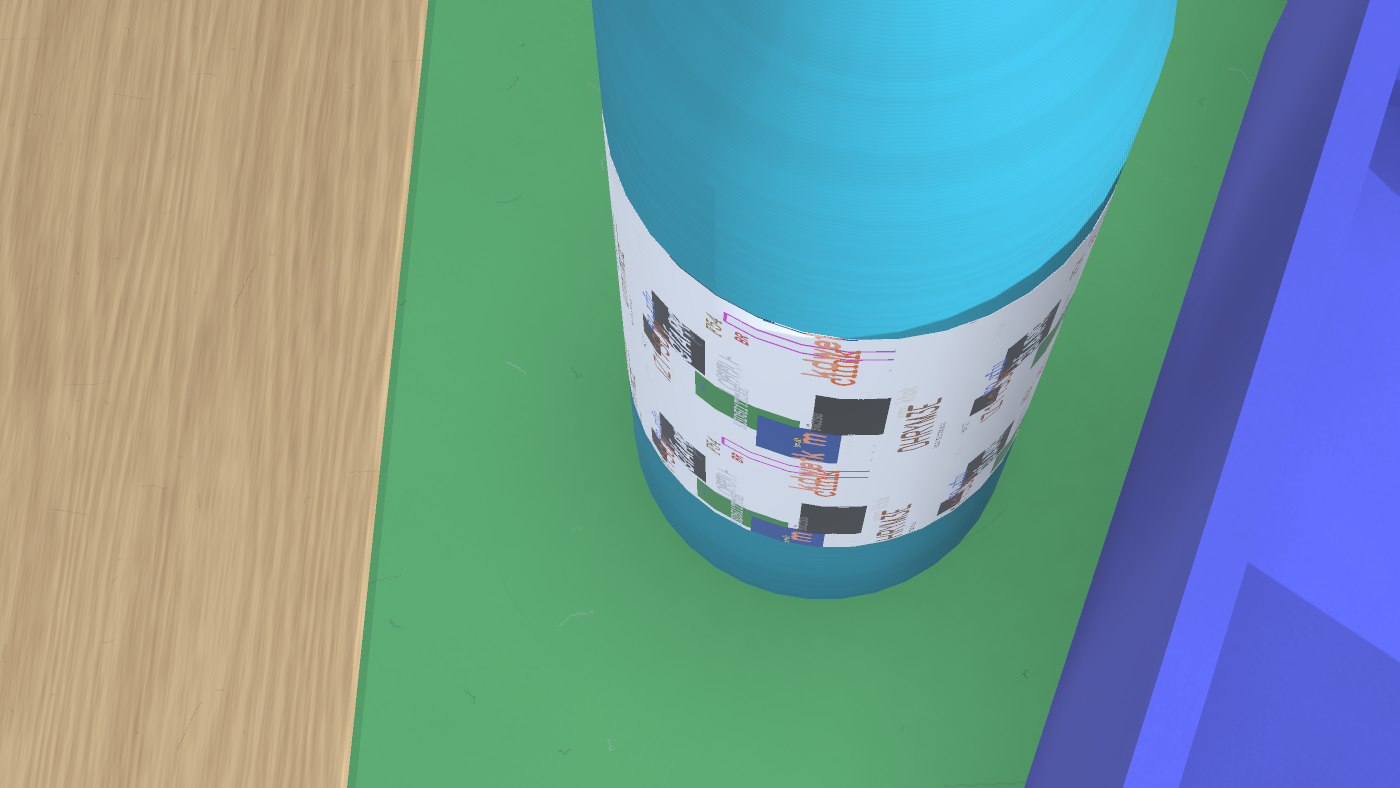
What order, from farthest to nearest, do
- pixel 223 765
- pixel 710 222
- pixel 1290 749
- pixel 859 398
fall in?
1. pixel 223 765
2. pixel 1290 749
3. pixel 859 398
4. pixel 710 222

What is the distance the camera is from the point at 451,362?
1.602 ft

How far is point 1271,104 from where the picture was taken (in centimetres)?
43.7

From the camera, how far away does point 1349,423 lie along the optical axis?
0.480 metres

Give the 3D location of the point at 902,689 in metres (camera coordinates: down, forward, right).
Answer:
(0.058, 0.466, 0.040)

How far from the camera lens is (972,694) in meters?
0.466

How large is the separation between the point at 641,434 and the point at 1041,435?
0.086 meters

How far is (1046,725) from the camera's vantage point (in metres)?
0.458

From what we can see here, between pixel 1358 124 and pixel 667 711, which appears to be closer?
pixel 1358 124

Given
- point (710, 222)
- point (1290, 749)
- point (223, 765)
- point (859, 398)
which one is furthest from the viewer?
point (223, 765)

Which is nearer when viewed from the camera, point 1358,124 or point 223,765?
point 1358,124

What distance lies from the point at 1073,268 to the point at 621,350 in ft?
0.529

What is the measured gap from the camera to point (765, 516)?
423 mm

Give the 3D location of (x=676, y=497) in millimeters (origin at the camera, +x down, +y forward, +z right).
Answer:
(20, 452, -4)

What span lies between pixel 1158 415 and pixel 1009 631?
2.13 inches

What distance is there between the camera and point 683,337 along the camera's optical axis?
0.360m

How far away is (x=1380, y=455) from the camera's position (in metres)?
0.478

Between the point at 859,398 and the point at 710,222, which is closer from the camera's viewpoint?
the point at 710,222

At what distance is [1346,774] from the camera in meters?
0.457

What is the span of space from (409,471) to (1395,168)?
0.703ft

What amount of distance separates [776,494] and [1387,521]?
0.140 meters

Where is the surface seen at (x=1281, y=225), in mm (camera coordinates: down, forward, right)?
(-24, 338, 82)

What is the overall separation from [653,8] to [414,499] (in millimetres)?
206
